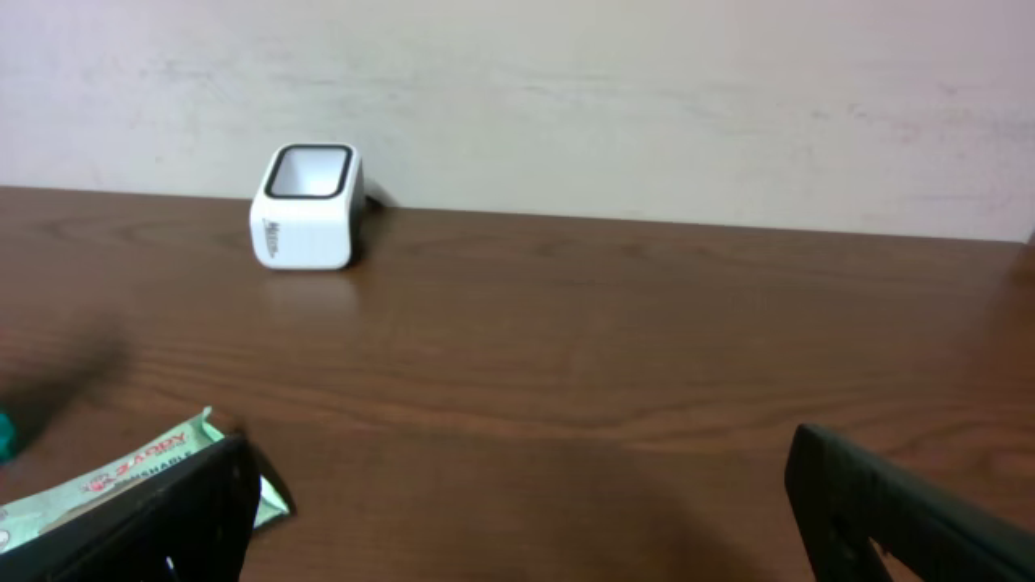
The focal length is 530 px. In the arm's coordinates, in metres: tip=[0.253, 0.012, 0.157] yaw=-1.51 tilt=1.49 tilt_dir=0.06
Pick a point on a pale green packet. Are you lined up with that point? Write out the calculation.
Pale green packet: pixel (34, 514)
Where the gripper would land, going straight down: below the picture
Offset right in the picture ≈ -0.203 m
Offset up in the picture ≈ 0.079 m
Picture right, in the arm's axes = (cos(yaw), sin(yaw)) = (cos(-1.51), sin(-1.51)) = (0.061, -0.998)
Picture up, in the arm's axes = (-sin(yaw), cos(yaw)) = (0.998, 0.061)
Move = offset right × picture right + offset up × picture up = -0.203 × (0.061, -0.998) + 0.079 × (0.998, 0.061) = (0.066, 0.207) m
Goal = tip + move = (0.253, 0.012) + (0.066, 0.207) = (0.319, 0.219) m
Distance to move = √(0.066² + 0.207²) = 0.217 m
Lined up (within 0.02 m)? 0.217 ≥ 0.02, so no
